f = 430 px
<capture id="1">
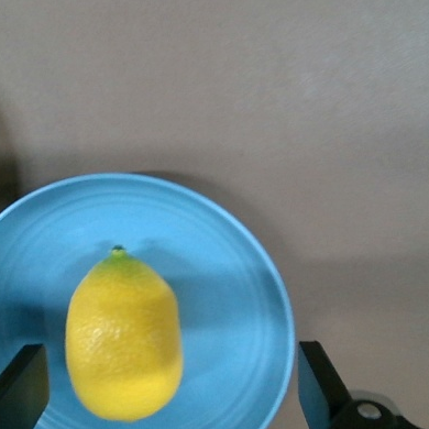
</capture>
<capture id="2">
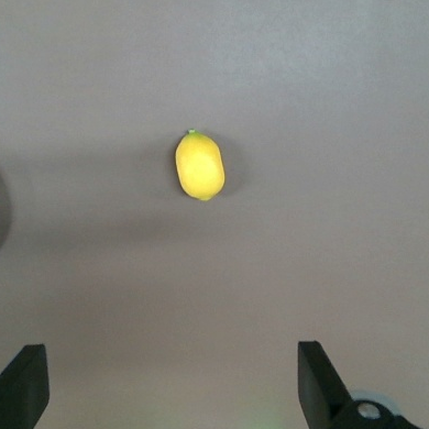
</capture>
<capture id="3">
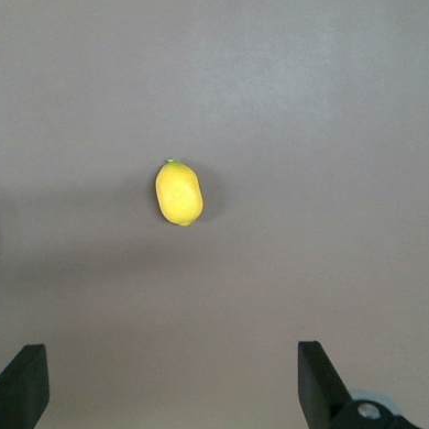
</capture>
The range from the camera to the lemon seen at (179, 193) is 547 millimetres.
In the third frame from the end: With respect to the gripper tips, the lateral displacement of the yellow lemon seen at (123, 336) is 26 millimetres left.
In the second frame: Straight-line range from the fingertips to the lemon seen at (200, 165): 366 millimetres.
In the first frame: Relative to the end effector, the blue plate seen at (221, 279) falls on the right.
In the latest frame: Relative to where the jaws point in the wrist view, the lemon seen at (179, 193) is 14 millimetres up.
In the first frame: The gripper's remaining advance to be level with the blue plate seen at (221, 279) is 82 millimetres.
